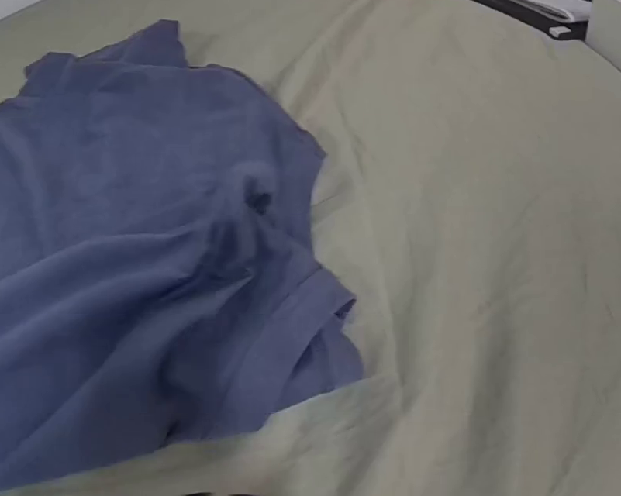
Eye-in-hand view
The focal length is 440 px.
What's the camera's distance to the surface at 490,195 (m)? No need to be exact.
approximately 0.24 m
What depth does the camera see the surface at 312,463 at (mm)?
approximately 155 mm
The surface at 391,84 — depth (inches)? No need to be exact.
approximately 13 in
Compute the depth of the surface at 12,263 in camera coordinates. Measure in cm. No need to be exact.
approximately 23 cm
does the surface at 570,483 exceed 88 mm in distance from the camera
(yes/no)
yes
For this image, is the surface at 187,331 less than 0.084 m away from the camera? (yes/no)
no
